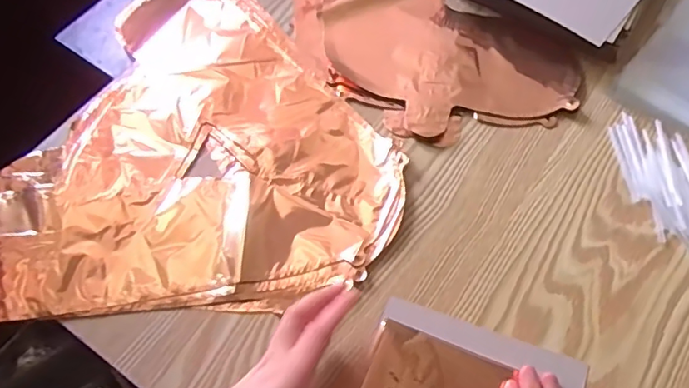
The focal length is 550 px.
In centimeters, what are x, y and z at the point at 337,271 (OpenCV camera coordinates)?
(-0.5, 6.6, 45.6)

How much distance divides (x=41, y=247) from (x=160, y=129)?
146mm

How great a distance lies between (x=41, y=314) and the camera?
461 millimetres

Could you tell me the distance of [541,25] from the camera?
567 millimetres

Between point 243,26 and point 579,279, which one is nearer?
point 579,279

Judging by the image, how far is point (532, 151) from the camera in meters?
0.500

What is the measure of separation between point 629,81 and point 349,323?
0.361 meters

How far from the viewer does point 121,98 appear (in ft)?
1.821

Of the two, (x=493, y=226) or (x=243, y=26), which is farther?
(x=243, y=26)

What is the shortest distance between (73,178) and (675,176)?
1.765 ft

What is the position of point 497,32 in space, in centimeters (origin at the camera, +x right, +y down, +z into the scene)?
(16.0, -16.7, 56.8)

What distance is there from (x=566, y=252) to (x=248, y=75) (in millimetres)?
353

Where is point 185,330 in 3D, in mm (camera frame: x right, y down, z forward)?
(-127, 111, 446)

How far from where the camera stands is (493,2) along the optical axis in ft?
1.926

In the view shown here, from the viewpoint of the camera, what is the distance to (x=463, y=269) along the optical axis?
45.4 centimetres

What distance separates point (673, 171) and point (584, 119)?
92mm

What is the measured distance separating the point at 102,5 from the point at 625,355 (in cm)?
65.6

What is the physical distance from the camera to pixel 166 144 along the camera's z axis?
0.527 meters

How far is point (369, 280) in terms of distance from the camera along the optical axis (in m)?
0.453

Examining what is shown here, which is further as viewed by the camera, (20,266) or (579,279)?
(20,266)

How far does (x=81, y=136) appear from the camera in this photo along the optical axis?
534 millimetres

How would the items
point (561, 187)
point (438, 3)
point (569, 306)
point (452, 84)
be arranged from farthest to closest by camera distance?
point (438, 3)
point (452, 84)
point (561, 187)
point (569, 306)

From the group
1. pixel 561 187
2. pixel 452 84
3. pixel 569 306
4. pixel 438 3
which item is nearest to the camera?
pixel 569 306
